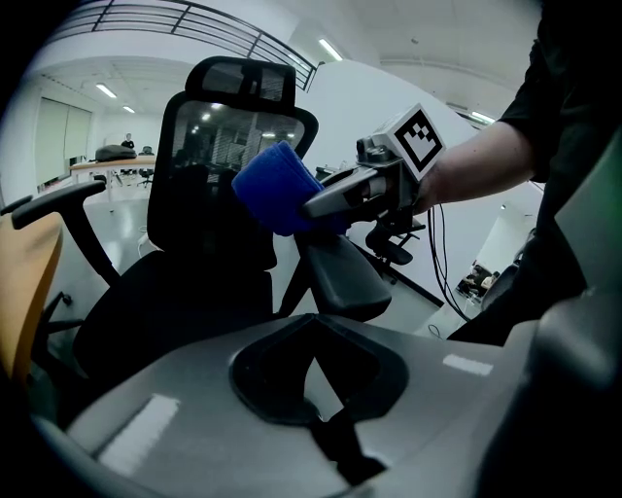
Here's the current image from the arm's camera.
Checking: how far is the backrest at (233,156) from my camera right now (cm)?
The depth is 36.5 cm.

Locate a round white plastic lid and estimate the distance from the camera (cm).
I can't answer that: there isn't a round white plastic lid in the photo.

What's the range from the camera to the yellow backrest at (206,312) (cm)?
I can't answer that: there isn't a yellow backrest in the photo.

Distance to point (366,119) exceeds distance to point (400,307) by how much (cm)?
About 47.1 cm further away.

